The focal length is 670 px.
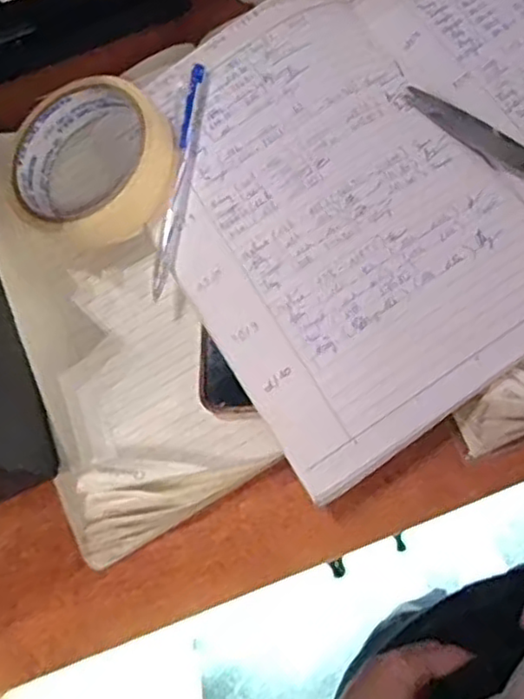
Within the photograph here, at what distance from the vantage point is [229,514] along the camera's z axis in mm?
345

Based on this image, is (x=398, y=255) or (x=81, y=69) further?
(x=81, y=69)

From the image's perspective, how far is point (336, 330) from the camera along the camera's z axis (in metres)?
0.328

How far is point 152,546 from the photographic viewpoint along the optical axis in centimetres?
34.9

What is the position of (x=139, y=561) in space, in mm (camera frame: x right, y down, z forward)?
(-56, 98, 350)

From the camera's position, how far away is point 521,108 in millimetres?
336

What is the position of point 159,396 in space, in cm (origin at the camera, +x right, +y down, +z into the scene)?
(-5.0, 2.1, 35.9)

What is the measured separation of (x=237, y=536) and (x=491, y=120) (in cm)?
25.1

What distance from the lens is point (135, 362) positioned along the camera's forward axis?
36.7 centimetres

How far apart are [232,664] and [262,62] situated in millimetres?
1091

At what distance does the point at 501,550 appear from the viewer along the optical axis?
3.783 ft

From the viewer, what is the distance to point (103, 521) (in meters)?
0.334

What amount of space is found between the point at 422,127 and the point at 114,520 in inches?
9.74

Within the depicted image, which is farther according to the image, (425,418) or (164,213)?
(164,213)

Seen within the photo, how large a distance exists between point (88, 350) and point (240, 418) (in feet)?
0.303

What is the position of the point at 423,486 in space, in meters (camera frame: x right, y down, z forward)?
(0.080, 0.065, 0.328)

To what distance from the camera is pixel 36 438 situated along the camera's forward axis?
14.14 inches

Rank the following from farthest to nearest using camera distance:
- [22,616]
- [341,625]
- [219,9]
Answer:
1. [341,625]
2. [219,9]
3. [22,616]

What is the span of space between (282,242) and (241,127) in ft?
0.239

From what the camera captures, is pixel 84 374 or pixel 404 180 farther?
pixel 84 374

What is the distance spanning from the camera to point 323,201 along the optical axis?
0.340 m

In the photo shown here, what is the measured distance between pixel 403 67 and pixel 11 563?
0.324 meters

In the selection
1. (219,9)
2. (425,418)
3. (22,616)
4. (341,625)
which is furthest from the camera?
(341,625)
